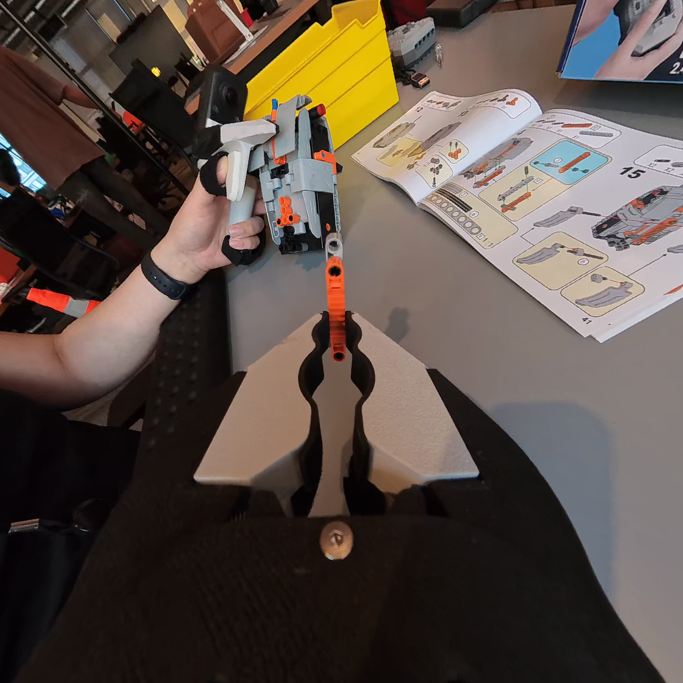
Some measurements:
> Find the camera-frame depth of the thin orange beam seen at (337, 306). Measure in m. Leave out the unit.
0.132
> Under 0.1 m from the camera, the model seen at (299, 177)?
no
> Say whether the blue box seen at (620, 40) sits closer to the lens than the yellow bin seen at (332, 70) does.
yes
